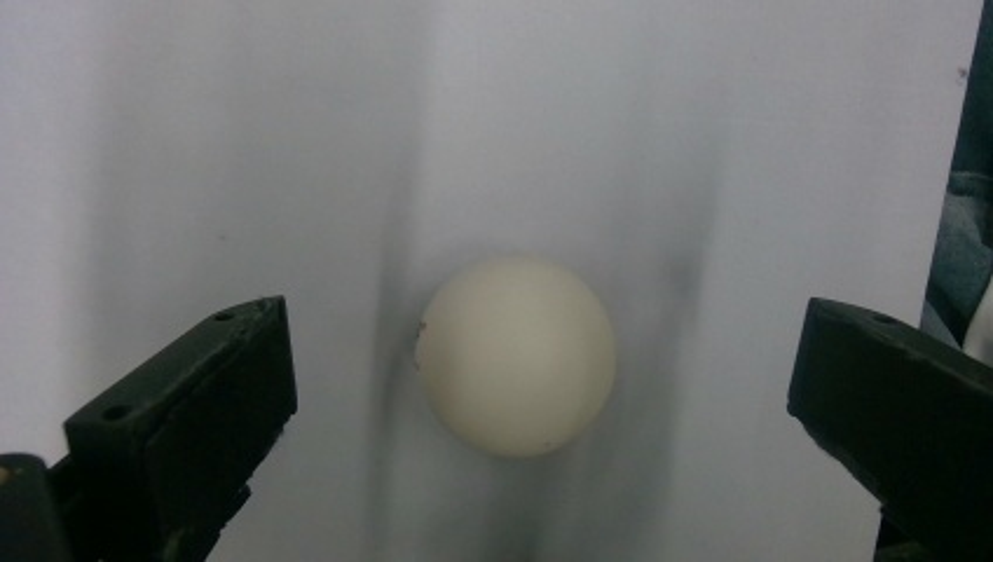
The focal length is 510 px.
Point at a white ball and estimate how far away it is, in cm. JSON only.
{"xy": [516, 343], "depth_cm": 9.1}
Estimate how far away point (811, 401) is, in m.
0.086
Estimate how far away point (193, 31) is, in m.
0.118
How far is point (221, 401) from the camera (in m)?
0.064
